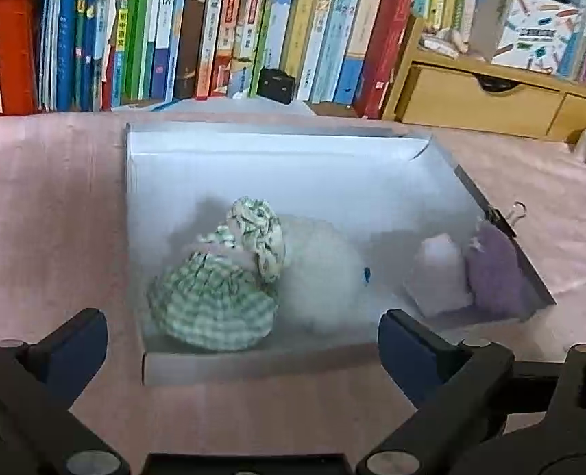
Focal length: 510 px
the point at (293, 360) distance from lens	28.1 cm
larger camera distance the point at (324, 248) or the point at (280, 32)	The point at (280, 32)
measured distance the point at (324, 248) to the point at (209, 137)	16.2 cm
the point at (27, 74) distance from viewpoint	37.8 cm
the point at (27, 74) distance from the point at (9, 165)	8.4 cm
